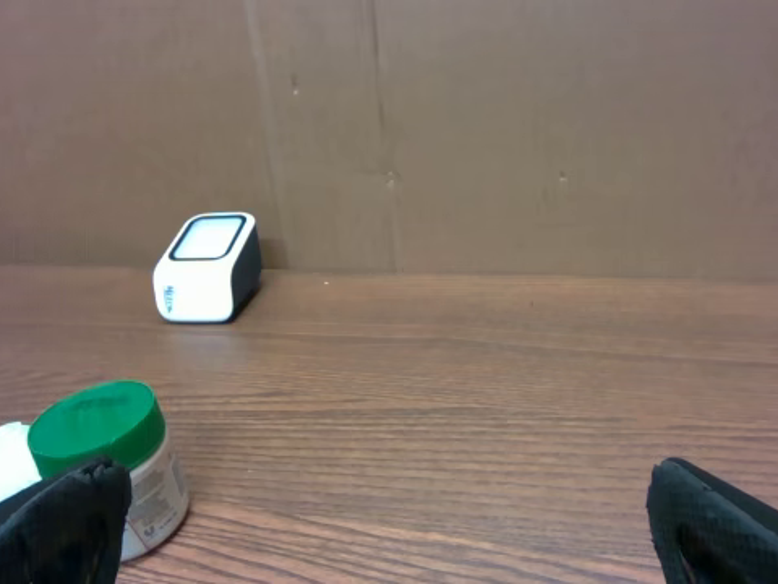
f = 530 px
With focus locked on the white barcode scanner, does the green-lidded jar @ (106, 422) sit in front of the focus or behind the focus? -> in front of the focus
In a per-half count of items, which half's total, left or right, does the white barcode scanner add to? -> left
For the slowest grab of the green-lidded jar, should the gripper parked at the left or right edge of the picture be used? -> right
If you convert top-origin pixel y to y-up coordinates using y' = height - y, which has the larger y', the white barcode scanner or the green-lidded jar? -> the white barcode scanner
